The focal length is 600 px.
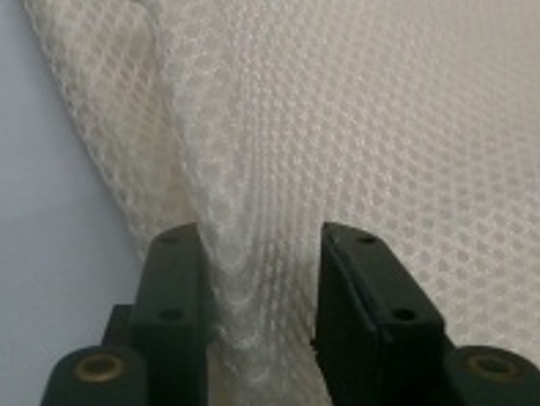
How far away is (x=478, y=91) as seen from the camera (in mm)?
185

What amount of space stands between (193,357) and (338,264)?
0.027 meters

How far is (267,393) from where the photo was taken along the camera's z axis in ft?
0.310

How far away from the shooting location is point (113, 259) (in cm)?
11.7

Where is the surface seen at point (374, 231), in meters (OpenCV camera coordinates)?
(0.023, 0.007, 0.139)

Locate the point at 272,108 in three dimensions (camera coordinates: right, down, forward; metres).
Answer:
(0.000, -0.024, 0.154)

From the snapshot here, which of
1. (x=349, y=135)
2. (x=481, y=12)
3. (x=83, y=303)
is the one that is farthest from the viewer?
(x=481, y=12)

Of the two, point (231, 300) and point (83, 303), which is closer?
point (231, 300)

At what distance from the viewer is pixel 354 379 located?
0.256 ft

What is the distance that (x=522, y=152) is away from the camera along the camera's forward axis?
17.7cm

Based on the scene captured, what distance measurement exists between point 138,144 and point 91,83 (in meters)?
0.018

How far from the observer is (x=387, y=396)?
0.235 feet

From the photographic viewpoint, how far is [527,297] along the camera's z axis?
14.5 cm

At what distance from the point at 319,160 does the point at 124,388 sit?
0.311 feet

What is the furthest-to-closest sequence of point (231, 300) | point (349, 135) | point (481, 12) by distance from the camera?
point (481, 12)
point (349, 135)
point (231, 300)

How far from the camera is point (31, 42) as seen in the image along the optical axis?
134mm

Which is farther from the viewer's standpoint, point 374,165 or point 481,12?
point 481,12

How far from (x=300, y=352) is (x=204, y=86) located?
0.051 metres

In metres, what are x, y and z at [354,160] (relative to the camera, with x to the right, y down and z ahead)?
(0.020, -0.010, 0.151)

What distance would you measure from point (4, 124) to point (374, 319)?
9.8 centimetres

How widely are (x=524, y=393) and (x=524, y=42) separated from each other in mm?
168

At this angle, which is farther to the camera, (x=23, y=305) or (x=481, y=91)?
(x=481, y=91)

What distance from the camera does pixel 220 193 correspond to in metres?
0.102
